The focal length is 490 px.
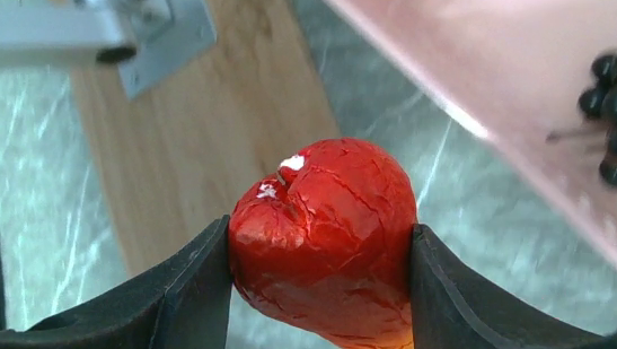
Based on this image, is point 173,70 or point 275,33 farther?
point 173,70

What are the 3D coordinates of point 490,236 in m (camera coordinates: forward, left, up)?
(0.284, -0.108, -0.037)

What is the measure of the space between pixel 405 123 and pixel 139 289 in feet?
0.786

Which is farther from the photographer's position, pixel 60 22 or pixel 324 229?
pixel 60 22

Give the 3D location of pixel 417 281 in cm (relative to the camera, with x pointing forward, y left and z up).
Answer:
(11.9, -2.7, -2.6)

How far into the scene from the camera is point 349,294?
0.422ft

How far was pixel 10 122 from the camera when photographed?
51.3 centimetres

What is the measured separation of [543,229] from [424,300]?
0.193m

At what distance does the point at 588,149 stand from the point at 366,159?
0.590ft

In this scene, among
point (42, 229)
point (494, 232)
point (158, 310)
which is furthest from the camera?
point (42, 229)

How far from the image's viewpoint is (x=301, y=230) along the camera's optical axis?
124 mm

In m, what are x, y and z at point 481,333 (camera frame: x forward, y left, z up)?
(0.066, -0.024, -0.022)

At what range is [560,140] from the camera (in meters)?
0.260

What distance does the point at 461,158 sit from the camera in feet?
0.954

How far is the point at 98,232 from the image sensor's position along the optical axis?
1.484 feet

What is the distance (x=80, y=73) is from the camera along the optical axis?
0.439m

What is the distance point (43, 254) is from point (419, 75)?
43.1 cm

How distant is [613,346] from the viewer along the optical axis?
38mm

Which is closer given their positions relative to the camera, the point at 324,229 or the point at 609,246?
the point at 324,229

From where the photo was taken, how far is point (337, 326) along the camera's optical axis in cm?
13.7

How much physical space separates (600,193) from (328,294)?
0.621ft

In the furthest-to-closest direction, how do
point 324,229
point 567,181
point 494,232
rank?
point 494,232
point 567,181
point 324,229
